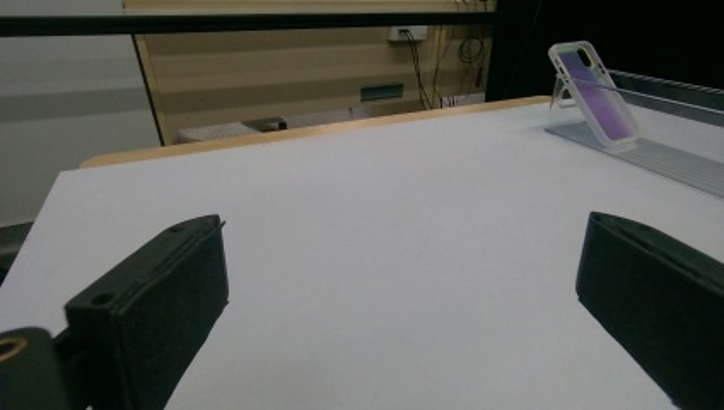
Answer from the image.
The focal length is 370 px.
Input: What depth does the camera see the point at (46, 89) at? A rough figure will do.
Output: Approximately 113 centimeters.
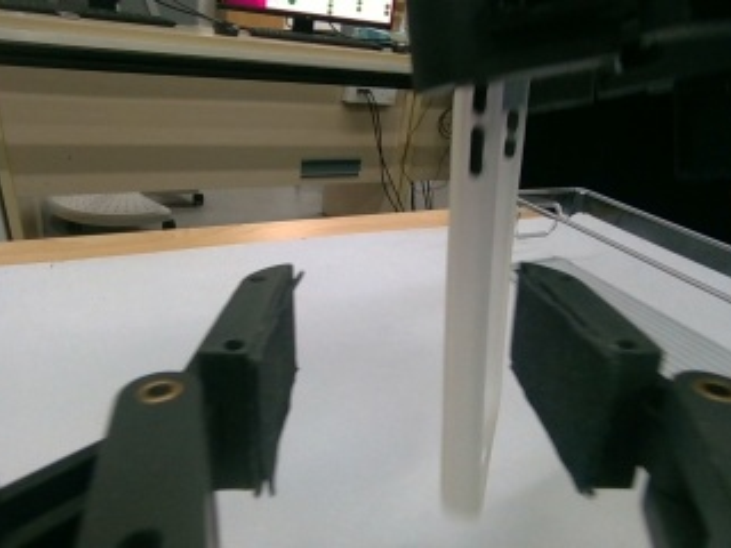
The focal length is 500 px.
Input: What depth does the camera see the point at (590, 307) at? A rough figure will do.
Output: Approximately 8 centimeters.
